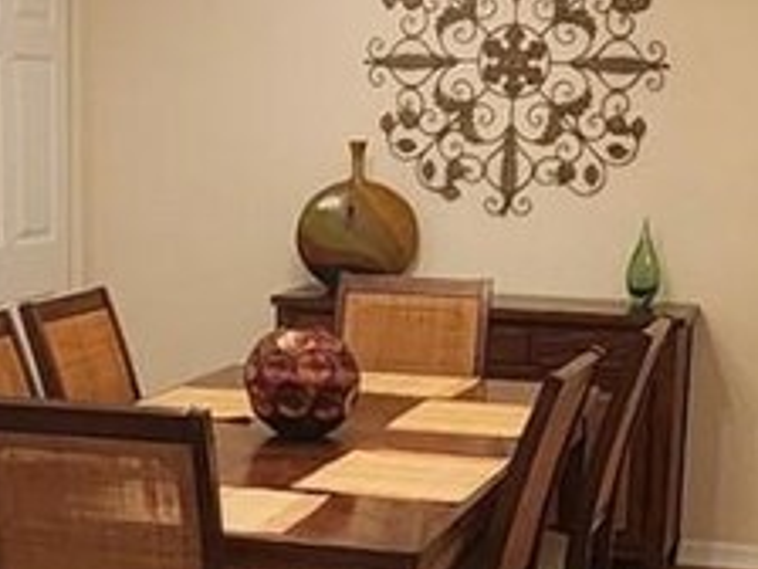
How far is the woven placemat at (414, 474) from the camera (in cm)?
329.5
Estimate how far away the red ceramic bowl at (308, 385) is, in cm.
356.2
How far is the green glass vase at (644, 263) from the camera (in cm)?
536.3
